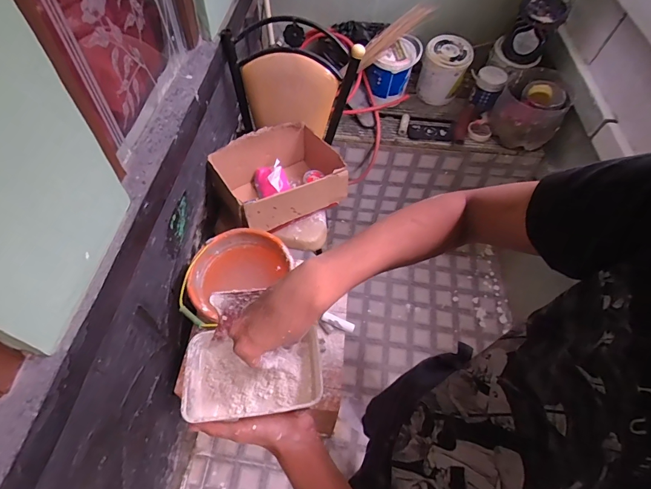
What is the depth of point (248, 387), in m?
0.46
